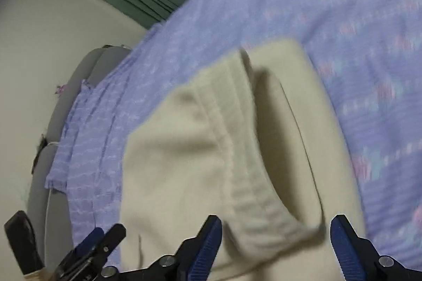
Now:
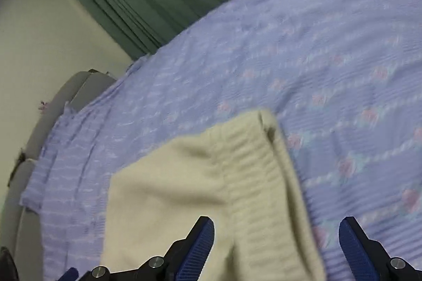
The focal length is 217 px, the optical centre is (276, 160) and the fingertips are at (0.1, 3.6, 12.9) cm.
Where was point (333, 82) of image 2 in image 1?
[361, 13]
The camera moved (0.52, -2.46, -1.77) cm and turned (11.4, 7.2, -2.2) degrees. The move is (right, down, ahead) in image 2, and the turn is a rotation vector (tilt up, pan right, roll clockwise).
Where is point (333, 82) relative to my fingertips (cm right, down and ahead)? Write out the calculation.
Same point in image 1: (361, 13)
Lens distortion: too large to triangulate
Depth by eye ≈ 24.4 cm
Right of the camera ≈ 6.9 cm
Down from the camera ≈ -9.5 cm
Offset = (right, down, depth) - fingertips = (6.9, -9.5, 24.4) - (0.1, 3.6, 12.9) = (6.8, -13.1, 11.5) cm
If I closed now, would that point be between the fingertips? no
